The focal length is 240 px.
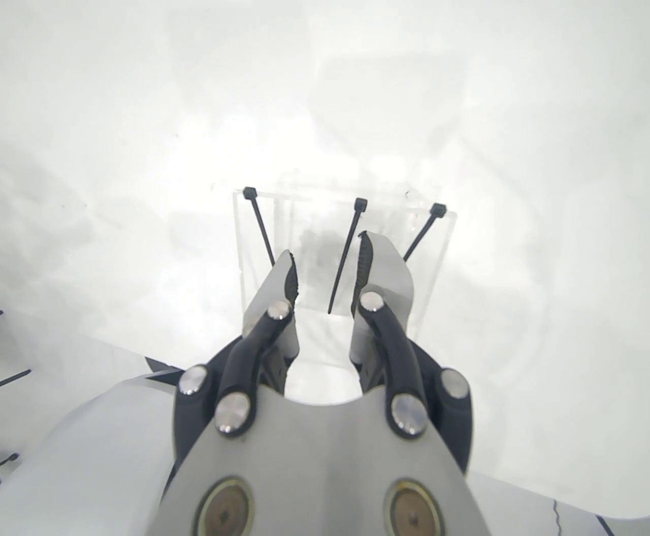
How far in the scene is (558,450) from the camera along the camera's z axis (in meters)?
0.188

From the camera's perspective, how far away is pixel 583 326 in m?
0.141

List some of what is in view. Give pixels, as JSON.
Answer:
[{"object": "clear stand", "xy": [436, 264]}]

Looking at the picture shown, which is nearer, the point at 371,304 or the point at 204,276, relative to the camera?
the point at 371,304

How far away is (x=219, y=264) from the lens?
6.31 inches

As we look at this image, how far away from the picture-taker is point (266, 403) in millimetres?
61

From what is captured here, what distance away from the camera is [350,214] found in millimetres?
134

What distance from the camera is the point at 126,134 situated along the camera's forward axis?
0.442 ft

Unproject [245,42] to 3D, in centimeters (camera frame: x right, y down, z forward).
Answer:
(-4.1, -10.4, 10.9)

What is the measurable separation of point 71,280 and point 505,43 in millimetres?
324

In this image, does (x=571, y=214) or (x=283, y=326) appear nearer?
(x=283, y=326)

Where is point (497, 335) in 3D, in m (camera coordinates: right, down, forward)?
(0.112, 0.052, 0.153)

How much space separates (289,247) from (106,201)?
13.2 cm

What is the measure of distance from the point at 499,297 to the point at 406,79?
13.3 cm

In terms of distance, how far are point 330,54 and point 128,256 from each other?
18.9cm

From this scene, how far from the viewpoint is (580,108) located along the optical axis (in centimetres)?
10.1

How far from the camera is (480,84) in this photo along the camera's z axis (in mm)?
103
